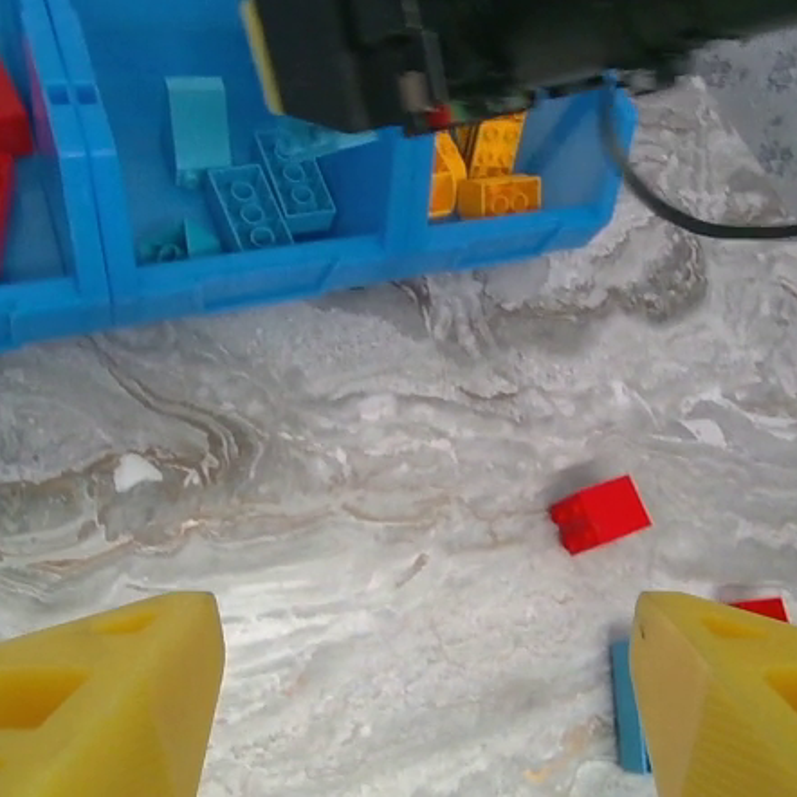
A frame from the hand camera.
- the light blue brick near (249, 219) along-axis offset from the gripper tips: 33.4 cm
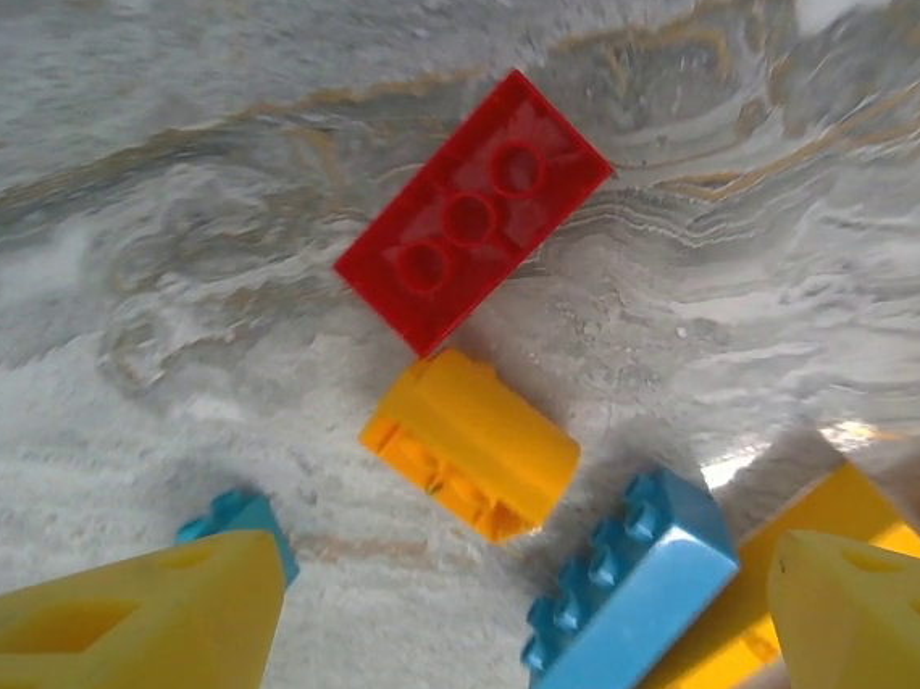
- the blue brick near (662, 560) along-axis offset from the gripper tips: 4.3 cm
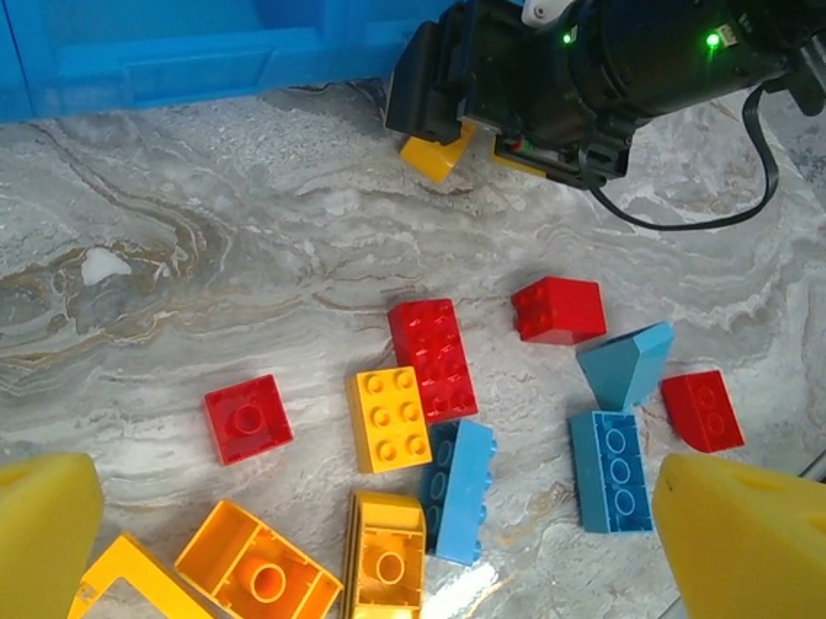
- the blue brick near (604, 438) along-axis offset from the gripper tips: 17.8 cm
